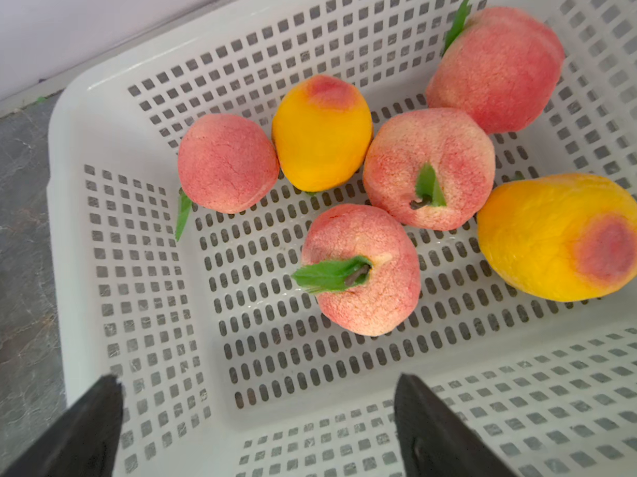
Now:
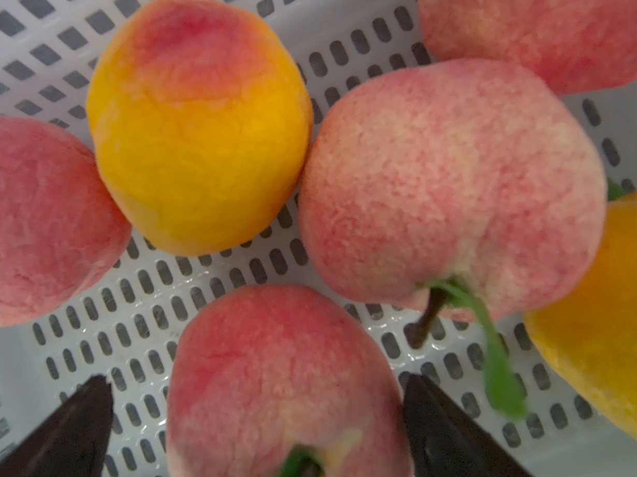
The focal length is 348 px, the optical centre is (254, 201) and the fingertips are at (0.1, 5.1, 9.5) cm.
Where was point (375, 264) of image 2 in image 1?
[397, 174]
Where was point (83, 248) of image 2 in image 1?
[265, 172]
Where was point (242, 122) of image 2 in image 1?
[348, 119]
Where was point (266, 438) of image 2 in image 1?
[349, 244]
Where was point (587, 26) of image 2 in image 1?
[488, 98]
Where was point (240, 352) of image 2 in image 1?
[341, 215]
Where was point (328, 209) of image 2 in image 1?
[379, 155]
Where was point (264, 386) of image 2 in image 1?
[350, 226]
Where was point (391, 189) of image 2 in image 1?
[405, 143]
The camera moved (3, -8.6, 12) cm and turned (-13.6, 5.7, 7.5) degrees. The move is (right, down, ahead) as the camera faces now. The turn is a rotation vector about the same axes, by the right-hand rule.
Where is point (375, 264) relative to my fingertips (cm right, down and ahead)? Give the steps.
In image 1: (397, 174)
Lens distortion: small
With the camera's turn undone = (397, 174) rotated by (13.6, -5.7, -7.5) degrees = (354, 73)
Shift in y = 73 - 264 = -191 px
Pixels from centre = 73 - 201 = -128 px
Depth = (focal length * move down - pixels from centre * move ahead) / shift = (348 * (-8.6) - (-128) * 12) / (-191) = (-2992.8 - (-1536)) / (-191) = -1456.8 / (-191) = 7.6 cm
Right of the camera = (x - centre x) * depth / focal length = (375 - 254) * 7.6 / 348 = 2.6 cm
Down from the camera = (y - centre y) * depth / focal length = (264 - 201) * 7.6 / 348 = 1.4 cm
From the fingertips = (right, down, depth) - fingertips = (2.6, 1.4, 7.6) - (0.1, 5.1, 9.5) = (2.5, -3.7, -1.9) cm
Between the fingers? no
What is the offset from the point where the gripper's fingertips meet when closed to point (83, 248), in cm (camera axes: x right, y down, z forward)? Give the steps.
In image 1: (265, 172)
Lens distortion: small
With the camera's turn undone = (265, 172) rotated by (13.6, -5.7, -7.5) degrees = (220, 87)
Shift in y = 87 - 248 = -161 px
Pixels from centre = 87 - 201 = -114 px
Depth = (focal length * move down - pixels from centre * move ahead) / shift = (348 * (-8.6) - (-114) * 12) / (-161) = (-2992.8 - (-1368)) / (-161) = -1624.8 / (-161) = 10.1 cm
Right of the camera = (x - centre x) * depth / focal length = (83 - 254) * 10.1 / 348 = -5.0 cm
Down from the camera = (y - centre y) * depth / focal length = (248 - 201) * 10.1 / 348 = 1.4 cm
From the fingertips = (right, down, depth) - fingertips = (-5.0, 1.4, 10.1) - (0.1, 5.1, 9.5) = (-5.1, -3.7, 0.6) cm
Between the fingers? no
